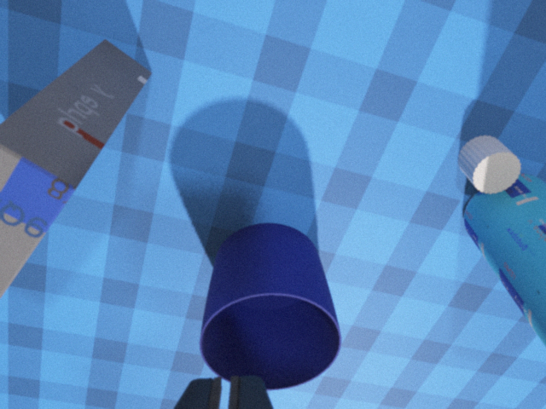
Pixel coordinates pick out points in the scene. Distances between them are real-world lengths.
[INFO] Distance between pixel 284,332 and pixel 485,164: 6 inches
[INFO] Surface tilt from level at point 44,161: 90 degrees
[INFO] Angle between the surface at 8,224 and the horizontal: 0 degrees
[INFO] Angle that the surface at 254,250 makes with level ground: 87 degrees
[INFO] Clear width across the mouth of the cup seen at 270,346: 3 inches
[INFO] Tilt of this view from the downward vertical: 32 degrees
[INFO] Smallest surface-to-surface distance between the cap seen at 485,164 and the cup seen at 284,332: 4 inches
